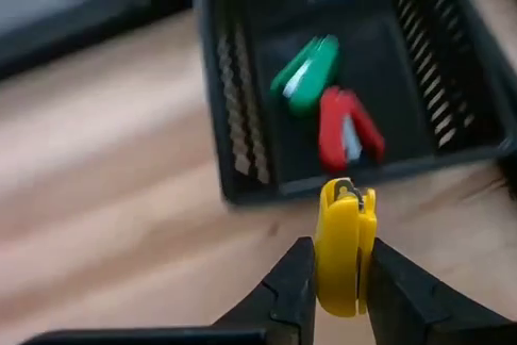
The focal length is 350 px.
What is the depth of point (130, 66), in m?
0.195
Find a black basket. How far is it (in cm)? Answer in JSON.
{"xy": [243, 175], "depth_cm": 14.2}
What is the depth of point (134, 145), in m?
0.185
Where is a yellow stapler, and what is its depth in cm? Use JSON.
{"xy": [344, 250], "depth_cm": 9.3}
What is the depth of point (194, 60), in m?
0.192
